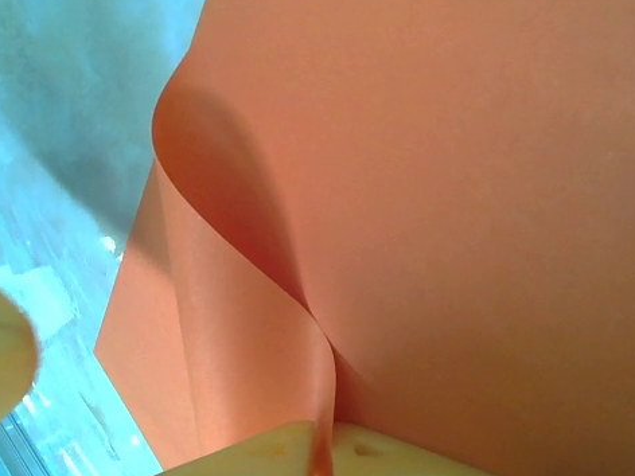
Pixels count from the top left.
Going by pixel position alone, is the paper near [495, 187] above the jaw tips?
Yes.
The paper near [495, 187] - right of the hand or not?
Yes.
